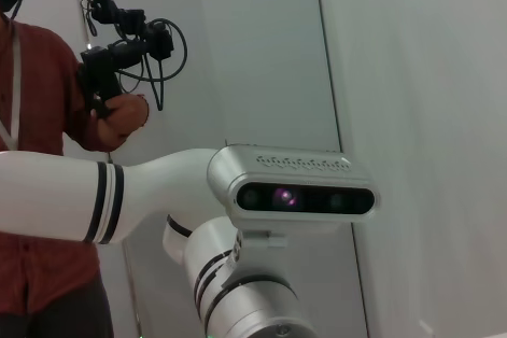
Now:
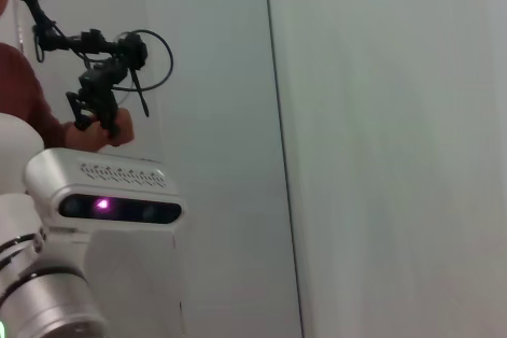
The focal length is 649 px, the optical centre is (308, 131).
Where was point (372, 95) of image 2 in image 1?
[419, 61]
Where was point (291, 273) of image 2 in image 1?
[347, 230]
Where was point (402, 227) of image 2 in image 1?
[450, 189]
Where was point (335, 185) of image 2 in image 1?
[385, 147]
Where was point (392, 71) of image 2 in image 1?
[437, 39]
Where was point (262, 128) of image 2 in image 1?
[313, 92]
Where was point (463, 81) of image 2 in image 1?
[505, 50]
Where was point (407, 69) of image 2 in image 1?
[451, 37]
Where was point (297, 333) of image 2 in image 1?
[355, 284]
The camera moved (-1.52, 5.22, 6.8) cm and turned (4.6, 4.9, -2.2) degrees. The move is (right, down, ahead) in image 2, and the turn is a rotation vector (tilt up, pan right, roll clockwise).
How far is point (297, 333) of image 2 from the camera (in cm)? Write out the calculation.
Same point in image 1: (355, 284)
Lens distortion: small
Corrected for the turn = (355, 284) rotated by (-4.6, -4.9, 2.2) degrees = (293, 340)
Disparity in y = 340 − 333 = 7 px, too small to triangulate
Estimated depth ≈ 208.1 cm
